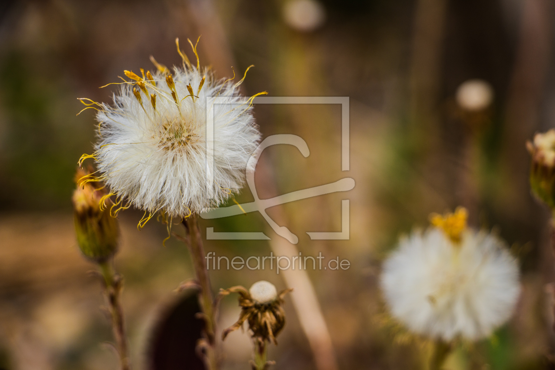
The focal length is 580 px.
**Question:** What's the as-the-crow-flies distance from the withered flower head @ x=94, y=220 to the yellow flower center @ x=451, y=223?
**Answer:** Looks like 4 inches.

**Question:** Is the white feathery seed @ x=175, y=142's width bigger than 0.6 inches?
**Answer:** yes

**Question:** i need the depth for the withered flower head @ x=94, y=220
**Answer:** It's about 5 inches away.

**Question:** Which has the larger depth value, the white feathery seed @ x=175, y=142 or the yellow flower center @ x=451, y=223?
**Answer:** The yellow flower center sits farther back.

